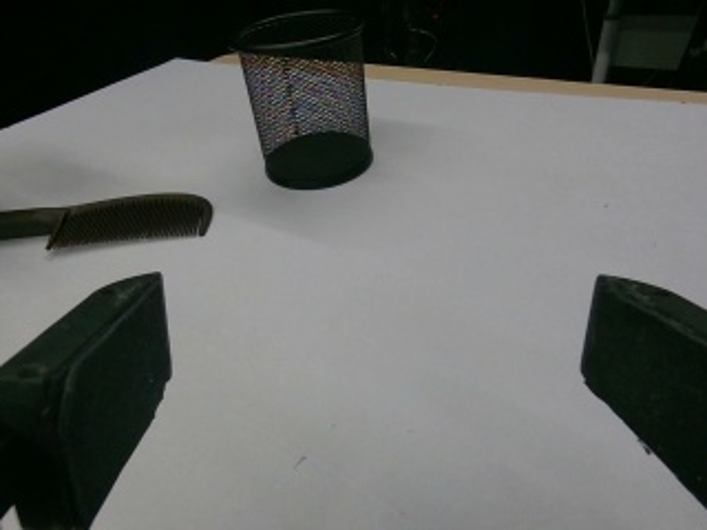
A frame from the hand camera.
The image puts the spot at [270, 191] at a depth of 13.6 inches.
For the comb at [74, 224] versus the spot at [674, 40], the deeper object is the spot at [674, 40].
Relative to the camera, the spot at [445, 305] sits at a depth of 9.4 inches.
Going straight from the comb at [74, 224] to the spot at [445, 305] covers 10.1 inches.
